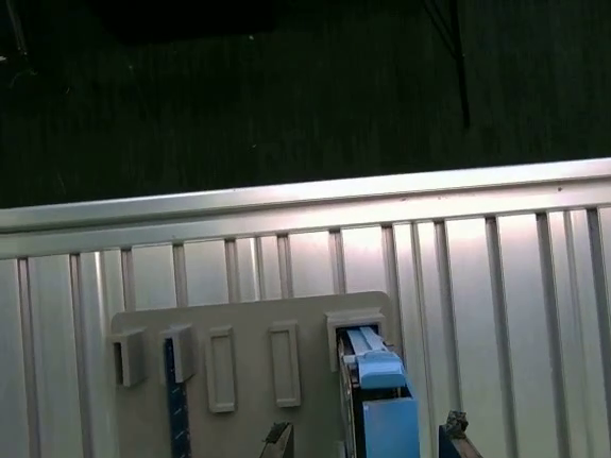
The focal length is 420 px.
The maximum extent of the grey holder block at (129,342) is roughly 4 centimetres.
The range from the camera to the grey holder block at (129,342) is 29 centimetres.
